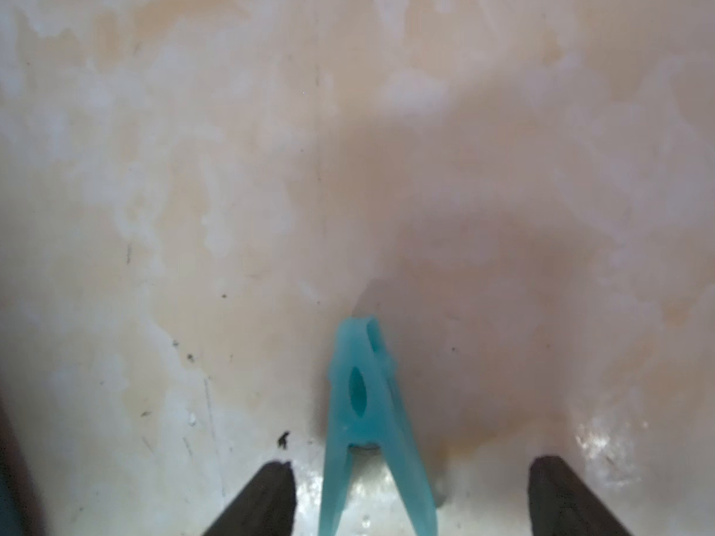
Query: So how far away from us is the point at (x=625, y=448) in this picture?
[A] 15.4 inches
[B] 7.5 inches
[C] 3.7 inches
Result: C
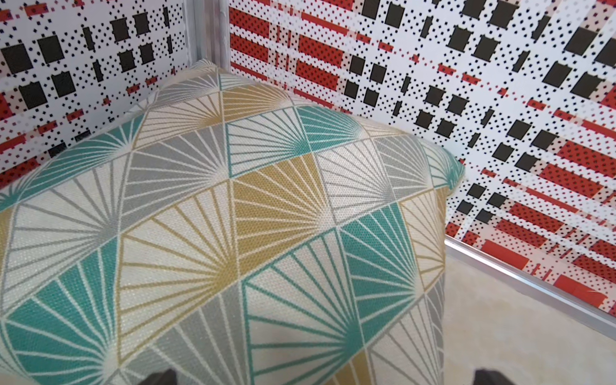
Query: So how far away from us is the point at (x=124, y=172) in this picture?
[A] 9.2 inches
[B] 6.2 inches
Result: A
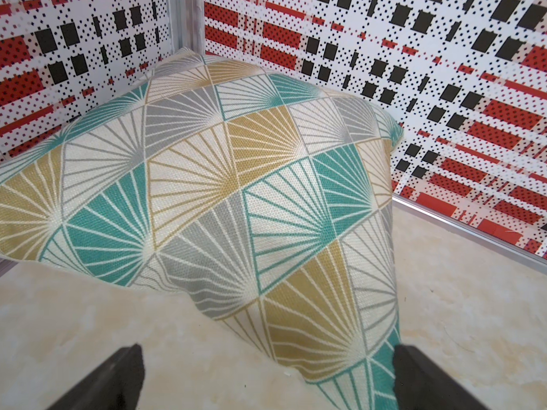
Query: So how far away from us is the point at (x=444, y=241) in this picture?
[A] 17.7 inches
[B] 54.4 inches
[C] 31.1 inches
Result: A
